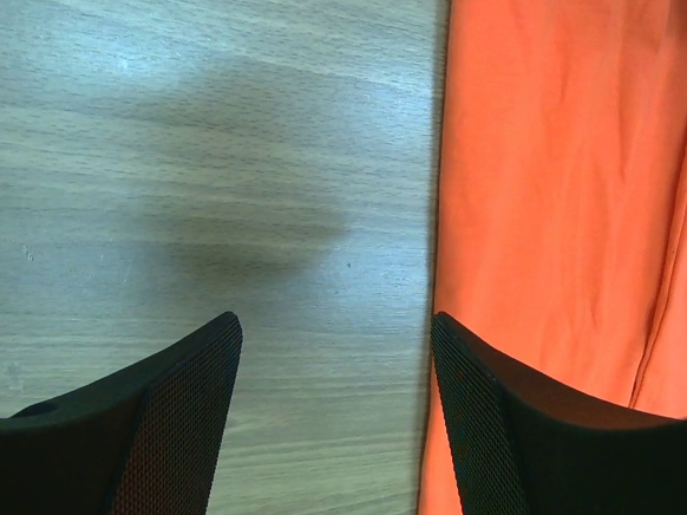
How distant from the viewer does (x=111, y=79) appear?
153mm

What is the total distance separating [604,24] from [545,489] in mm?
207

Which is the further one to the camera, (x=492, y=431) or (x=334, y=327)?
(x=334, y=327)

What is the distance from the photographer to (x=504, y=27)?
0.18 m

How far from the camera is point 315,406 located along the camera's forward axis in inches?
8.44

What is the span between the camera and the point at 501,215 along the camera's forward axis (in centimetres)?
21.1

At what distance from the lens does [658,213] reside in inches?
9.38

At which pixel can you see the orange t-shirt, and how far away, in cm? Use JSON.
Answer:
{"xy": [562, 152], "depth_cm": 21.0}

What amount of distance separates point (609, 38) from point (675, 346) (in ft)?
0.62

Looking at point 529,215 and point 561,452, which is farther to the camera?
point 529,215

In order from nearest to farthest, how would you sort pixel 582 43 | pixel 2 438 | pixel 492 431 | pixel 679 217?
pixel 2 438 → pixel 492 431 → pixel 582 43 → pixel 679 217

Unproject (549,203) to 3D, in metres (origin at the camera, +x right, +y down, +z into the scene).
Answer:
(0.098, -0.025, 0.216)

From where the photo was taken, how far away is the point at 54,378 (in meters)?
0.18

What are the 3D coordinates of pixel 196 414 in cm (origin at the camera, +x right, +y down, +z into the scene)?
(-3.4, 3.6, 10.7)

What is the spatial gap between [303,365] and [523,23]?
0.561 ft

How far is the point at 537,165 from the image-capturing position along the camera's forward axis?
0.21 m

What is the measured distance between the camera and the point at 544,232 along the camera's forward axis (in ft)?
0.72

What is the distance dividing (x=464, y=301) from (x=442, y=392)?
95 mm
